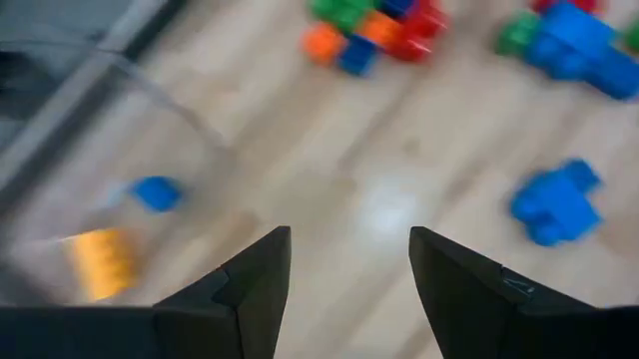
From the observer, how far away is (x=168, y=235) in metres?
0.34

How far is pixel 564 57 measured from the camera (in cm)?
32.9

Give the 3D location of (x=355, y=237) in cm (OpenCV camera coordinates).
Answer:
(3.6, 5.9, 34.3)

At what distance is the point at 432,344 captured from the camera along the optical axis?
13.44 inches

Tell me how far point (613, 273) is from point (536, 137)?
17.0cm

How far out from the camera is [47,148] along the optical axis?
0.33 meters

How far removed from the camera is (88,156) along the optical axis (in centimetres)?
34.0

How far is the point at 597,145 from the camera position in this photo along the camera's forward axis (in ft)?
1.15

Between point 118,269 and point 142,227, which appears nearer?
point 118,269

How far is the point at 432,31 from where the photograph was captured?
1.089ft

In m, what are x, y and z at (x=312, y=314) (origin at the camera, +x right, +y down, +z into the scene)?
(-0.011, 0.139, 0.340)

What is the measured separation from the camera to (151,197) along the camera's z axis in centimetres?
30.3

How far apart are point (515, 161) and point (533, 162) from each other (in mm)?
20

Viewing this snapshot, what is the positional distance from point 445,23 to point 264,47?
0.657ft

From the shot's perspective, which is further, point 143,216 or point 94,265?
point 143,216

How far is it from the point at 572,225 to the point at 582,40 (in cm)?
18.7

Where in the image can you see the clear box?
(150, 140)

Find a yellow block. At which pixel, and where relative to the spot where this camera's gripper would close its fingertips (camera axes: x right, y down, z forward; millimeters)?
(101, 261), offset (-221, 56, 195)
